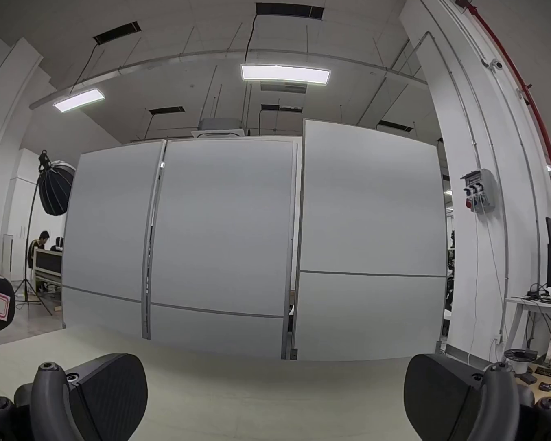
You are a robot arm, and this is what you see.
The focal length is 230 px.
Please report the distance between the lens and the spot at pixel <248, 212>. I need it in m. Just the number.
1.52
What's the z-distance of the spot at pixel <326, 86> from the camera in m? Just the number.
5.61
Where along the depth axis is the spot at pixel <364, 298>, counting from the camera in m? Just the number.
1.39
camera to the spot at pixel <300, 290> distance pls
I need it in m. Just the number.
1.40
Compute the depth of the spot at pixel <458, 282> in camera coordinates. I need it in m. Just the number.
1.92
